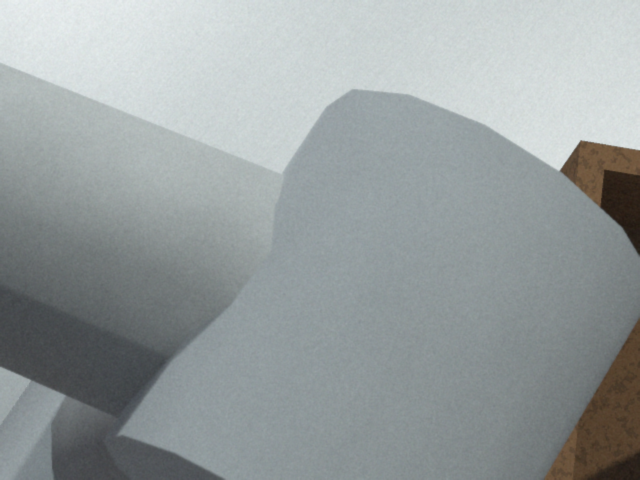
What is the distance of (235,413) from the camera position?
0.438m

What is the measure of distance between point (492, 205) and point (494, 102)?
557 millimetres

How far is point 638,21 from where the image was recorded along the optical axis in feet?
3.359

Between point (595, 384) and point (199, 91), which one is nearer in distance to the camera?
point (595, 384)

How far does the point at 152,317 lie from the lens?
463 mm

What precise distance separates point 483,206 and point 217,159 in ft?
0.220

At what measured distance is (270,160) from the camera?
0.984 m

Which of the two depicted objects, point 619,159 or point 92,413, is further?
point 619,159

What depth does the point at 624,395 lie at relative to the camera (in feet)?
3.175

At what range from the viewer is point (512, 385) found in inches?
17.67

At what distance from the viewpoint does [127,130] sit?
0.486 m

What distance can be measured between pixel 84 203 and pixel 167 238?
0.021 m

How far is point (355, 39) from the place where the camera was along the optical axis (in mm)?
1005

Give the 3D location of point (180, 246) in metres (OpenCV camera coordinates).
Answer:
(-0.030, 0.001, 0.464)

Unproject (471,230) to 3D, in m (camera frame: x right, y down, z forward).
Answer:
(0.032, -0.002, 0.450)

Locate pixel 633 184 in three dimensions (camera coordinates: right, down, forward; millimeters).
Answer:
(136, -24, 933)

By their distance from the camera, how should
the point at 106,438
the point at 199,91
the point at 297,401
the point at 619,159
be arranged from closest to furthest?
1. the point at 297,401
2. the point at 106,438
3. the point at 619,159
4. the point at 199,91

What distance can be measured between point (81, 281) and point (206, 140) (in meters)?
0.519

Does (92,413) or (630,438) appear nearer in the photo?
(92,413)

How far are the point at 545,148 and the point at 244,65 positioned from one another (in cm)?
14.5

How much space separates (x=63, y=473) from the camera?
2.258 ft

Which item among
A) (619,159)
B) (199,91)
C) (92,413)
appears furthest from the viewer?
(199,91)

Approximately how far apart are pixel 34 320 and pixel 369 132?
8.4cm
